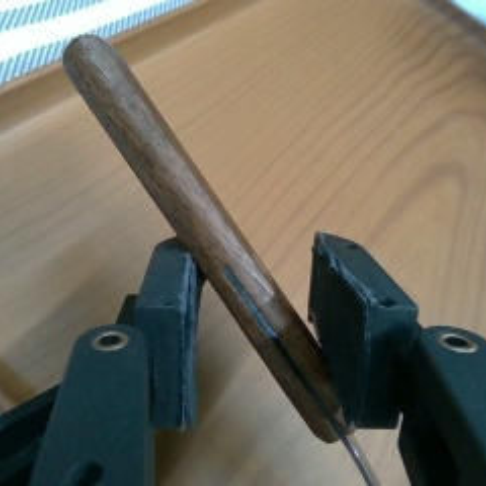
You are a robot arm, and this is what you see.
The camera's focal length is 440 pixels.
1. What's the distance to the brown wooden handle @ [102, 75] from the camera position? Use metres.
0.08 m or so.
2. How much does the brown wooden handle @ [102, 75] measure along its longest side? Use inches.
It's 4 in long.
